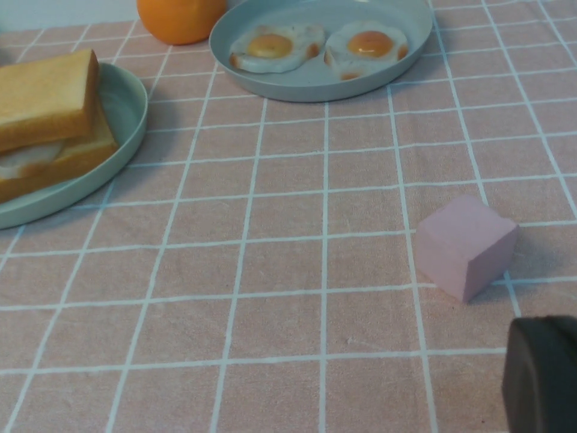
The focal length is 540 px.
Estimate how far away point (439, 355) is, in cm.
25.7
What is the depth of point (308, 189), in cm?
35.0
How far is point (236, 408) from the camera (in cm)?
24.7
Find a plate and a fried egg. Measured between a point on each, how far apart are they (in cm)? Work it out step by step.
Plate: at (306, 85), depth ≈ 43.6 cm
Fried egg: at (274, 49), depth ≈ 46.6 cm
Offset across the image ≈ 4.8 cm
Depth offset = 46.6 − 43.6 = 3.0 cm
Total distance = √(offset across the image² + depth offset²) = √(4.8² + 3.0²) = 5.7 cm
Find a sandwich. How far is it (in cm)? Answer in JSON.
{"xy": [20, 130], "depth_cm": 34.7}
